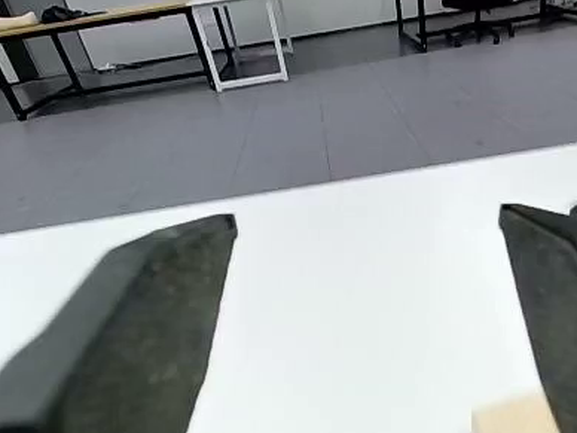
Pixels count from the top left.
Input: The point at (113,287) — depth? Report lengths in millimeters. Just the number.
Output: 66
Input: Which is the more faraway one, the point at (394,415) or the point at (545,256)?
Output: point at (394,415)
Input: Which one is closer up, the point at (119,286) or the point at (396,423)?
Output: point at (119,286)
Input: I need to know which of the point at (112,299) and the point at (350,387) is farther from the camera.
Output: point at (350,387)
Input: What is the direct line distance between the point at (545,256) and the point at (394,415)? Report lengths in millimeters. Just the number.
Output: 225
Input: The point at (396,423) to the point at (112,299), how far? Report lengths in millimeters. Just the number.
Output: 243
